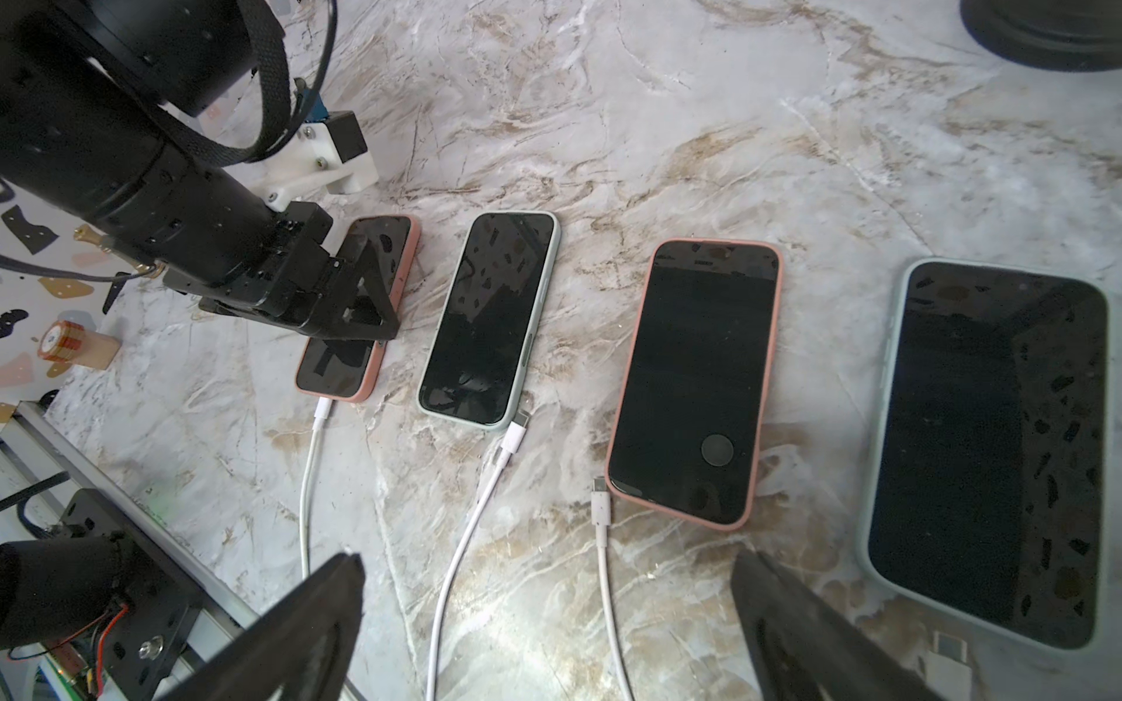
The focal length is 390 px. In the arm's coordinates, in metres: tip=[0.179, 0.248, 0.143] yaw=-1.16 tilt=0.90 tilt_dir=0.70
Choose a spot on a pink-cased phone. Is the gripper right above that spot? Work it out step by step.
Pink-cased phone: at (679, 514)
Where the gripper would land: (639, 545)
Offset right in the picture ≈ 0.023 m
Offset up in the picture ≈ 0.014 m
Picture right, in the arm's axes = (cos(yaw), sin(yaw)) = (cos(-1.16), sin(-1.16)) = (0.399, -0.917)
Picture up, in the arm's axes = (-sin(yaw), cos(yaw)) = (0.917, 0.399)
Move = offset right * picture right + offset up * picture up = 0.023 * (0.399, -0.917) + 0.014 * (0.917, 0.399) = (0.022, -0.016) m
Target = tip + move = (0.179, 0.248) + (0.022, -0.016) = (0.201, 0.232) m
Length of the move = sqrt(0.022^2 + (-0.016)^2) = 0.027 m
Lined up (within 0.02 m)? 0.027 >= 0.02, so no
